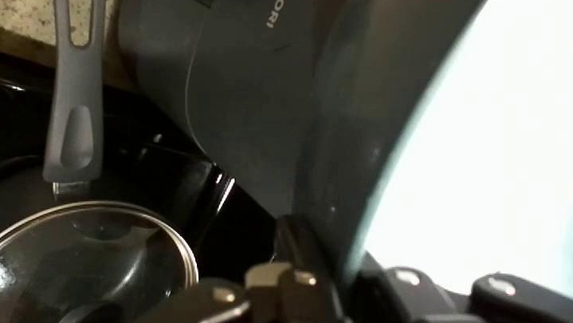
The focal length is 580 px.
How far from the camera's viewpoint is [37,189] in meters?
0.405

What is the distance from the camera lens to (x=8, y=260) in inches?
15.10

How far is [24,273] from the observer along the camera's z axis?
0.419 meters

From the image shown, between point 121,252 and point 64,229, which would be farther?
point 121,252

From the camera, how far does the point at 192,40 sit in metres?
0.378

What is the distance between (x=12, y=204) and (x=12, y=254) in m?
0.040

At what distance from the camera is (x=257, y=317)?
0.119 metres

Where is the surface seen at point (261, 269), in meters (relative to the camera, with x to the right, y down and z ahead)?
(-0.006, 0.025, 0.133)

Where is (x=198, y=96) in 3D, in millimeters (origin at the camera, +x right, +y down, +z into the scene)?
(-57, -41, 375)

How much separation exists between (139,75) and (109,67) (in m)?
0.057

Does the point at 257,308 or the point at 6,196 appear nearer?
the point at 257,308

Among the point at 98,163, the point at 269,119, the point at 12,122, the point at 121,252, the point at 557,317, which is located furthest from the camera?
the point at 121,252

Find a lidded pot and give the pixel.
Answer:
(67, 296)

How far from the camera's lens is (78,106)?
0.350 m

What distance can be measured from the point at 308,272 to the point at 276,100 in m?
0.189

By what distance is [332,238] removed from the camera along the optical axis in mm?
139

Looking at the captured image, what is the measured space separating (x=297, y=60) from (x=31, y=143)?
259 millimetres

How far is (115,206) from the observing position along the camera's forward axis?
401 millimetres
